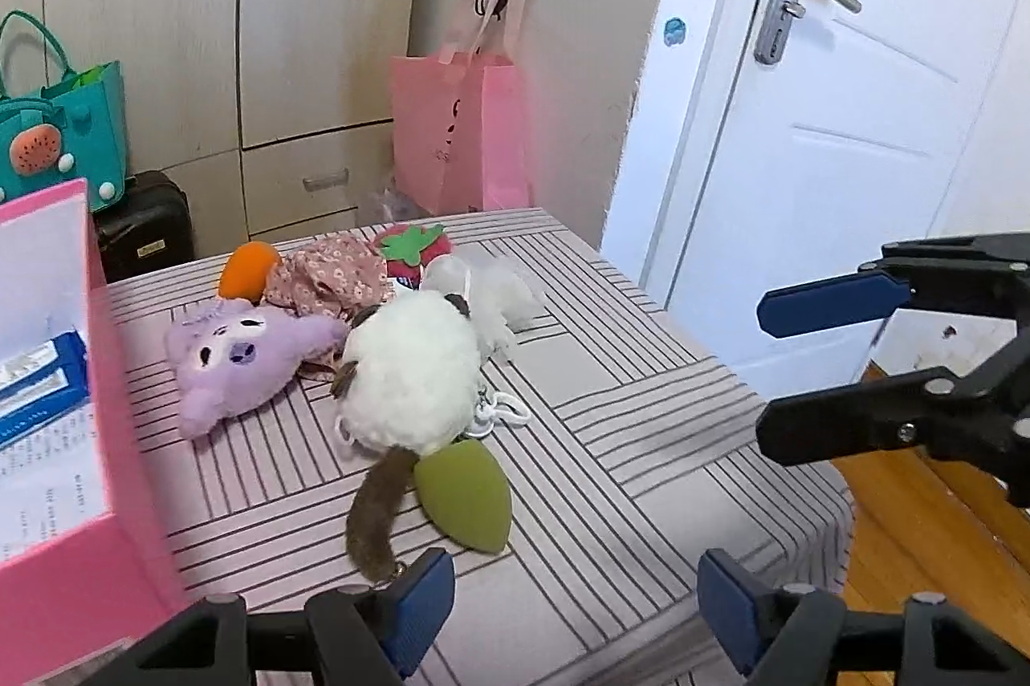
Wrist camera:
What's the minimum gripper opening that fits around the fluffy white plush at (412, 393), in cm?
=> Probably around 5.8cm.
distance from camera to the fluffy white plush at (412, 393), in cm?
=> Approximately 26.4cm.
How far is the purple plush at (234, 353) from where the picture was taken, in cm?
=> It's about 28.0cm away.
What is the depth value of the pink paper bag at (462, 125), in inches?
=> Around 31.0in.
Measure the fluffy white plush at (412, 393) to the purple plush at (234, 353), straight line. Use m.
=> About 0.110m, straight-line.
